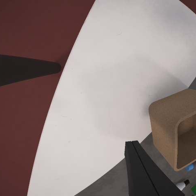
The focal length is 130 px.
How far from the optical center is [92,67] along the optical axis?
168 mm

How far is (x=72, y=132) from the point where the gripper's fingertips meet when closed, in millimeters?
89

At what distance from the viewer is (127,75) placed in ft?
0.572

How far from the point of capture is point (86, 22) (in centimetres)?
15.4

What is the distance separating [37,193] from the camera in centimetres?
21.2

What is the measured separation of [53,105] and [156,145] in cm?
16.9

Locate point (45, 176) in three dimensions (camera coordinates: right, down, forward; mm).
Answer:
(-95, 145, 202)

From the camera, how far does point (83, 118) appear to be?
0.598 feet

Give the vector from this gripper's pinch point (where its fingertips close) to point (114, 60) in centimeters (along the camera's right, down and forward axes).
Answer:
(-1.4, -10.1, 3.4)

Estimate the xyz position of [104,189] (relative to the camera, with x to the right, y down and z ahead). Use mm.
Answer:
(14, 178, 219)

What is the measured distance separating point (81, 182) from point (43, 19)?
1.154 metres

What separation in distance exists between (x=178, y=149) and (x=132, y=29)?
19.2 cm

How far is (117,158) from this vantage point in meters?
0.203

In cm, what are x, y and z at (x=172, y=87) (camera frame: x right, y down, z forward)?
(11.5, -1.5, 18.5)

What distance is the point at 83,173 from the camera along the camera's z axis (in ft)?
0.673

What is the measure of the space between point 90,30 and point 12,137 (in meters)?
1.382

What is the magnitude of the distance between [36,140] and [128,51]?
1257 mm

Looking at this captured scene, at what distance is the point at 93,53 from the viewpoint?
0.164 metres

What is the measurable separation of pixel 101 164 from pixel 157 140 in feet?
0.322

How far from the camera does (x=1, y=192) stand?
130.6 centimetres
